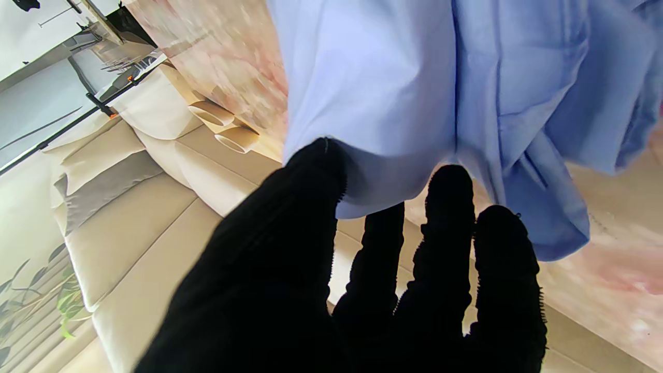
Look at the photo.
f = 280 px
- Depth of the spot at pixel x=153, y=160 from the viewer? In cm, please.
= 62.7
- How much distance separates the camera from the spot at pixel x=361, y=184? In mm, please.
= 125
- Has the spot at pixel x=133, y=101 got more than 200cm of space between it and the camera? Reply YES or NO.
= NO
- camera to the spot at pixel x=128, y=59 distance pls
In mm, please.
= 1449
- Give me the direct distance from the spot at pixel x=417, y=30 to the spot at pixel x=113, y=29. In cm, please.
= 204.3
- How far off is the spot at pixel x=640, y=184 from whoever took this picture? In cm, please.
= 13.3
